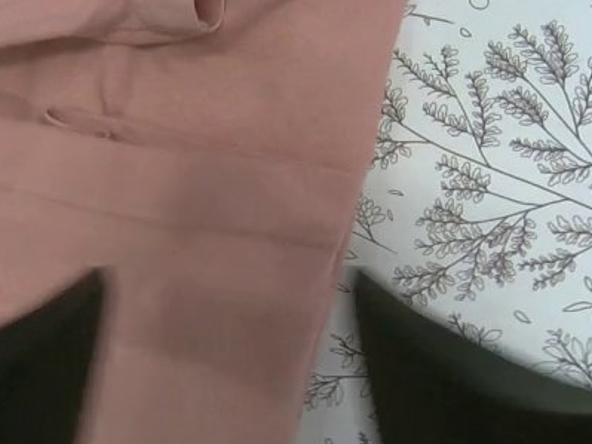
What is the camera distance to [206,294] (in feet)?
0.697

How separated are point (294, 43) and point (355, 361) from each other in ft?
0.377

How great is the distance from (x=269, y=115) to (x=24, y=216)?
0.104m

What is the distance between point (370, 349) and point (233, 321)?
9.2 centimetres

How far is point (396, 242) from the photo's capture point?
20.7 cm

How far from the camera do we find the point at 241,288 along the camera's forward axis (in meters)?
0.211

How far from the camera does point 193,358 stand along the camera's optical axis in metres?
0.213

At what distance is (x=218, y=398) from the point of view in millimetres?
212

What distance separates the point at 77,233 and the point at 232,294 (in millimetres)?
64

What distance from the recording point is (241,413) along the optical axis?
0.211 metres

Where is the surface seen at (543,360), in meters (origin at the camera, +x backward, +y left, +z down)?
(-0.203, -0.081, 0.045)

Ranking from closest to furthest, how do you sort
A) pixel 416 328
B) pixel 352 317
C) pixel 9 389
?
pixel 9 389
pixel 416 328
pixel 352 317

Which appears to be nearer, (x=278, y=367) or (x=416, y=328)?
(x=416, y=328)

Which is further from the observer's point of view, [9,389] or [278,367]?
[278,367]

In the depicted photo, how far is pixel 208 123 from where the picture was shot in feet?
0.699

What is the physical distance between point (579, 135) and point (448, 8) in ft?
0.201

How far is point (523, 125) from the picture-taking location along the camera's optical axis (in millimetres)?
204

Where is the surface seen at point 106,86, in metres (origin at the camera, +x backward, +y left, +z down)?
(-0.217, 0.073, -0.052)

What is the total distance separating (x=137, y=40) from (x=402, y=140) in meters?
0.102

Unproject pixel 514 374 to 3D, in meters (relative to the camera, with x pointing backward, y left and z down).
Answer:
(-0.085, -0.030, 0.021)

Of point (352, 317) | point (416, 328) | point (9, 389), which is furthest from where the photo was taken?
point (352, 317)

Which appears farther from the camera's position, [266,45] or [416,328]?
[266,45]

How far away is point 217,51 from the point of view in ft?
0.699
